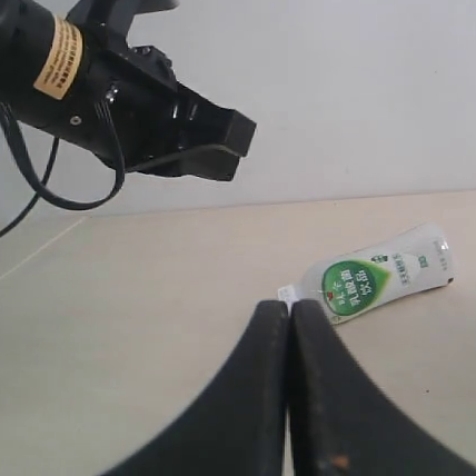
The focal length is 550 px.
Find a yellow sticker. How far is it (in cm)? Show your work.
Location: (58, 57)
Edge pixels: (50, 96), (72, 24)
Size in pixels = √((72 - 50)² + (96 - 24)²) = 75 px
Real size ≈ 4.2 cm
Depth = focal length · real size / size in pixels = 550 · 4.2 / 75 = 30.8 cm
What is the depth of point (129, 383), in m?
0.576
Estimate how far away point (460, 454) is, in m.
0.392
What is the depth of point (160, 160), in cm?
34.1
